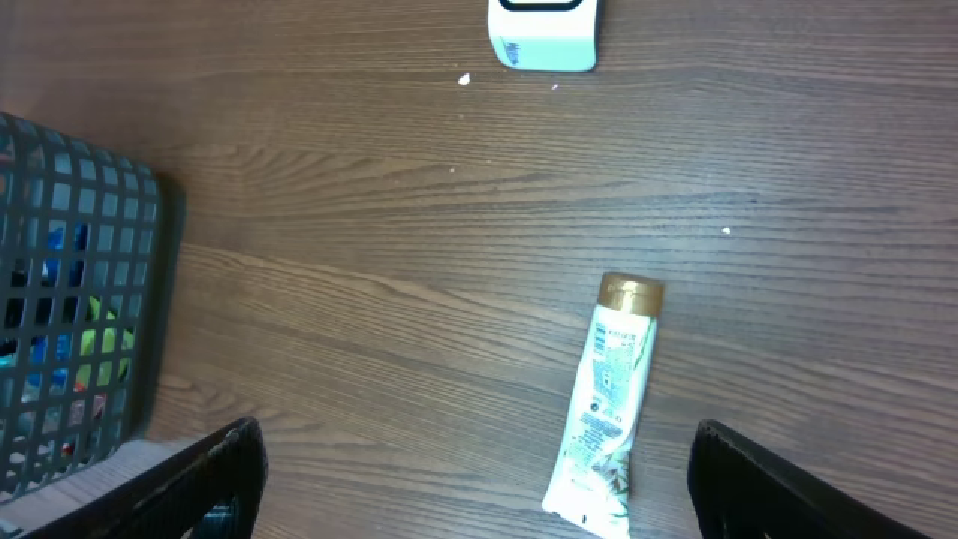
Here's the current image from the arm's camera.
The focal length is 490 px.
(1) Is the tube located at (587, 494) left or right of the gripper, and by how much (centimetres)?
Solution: Right by 8.8 centimetres.
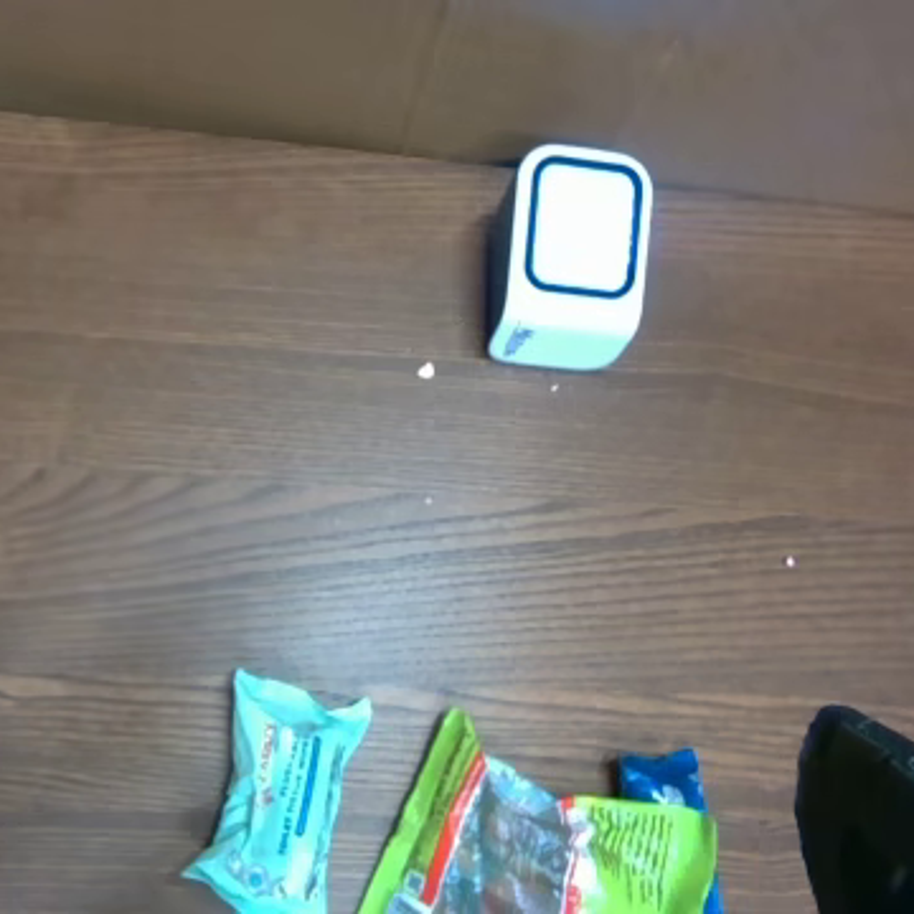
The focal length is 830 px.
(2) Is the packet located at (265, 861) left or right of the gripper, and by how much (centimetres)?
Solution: Left by 4.6 centimetres.
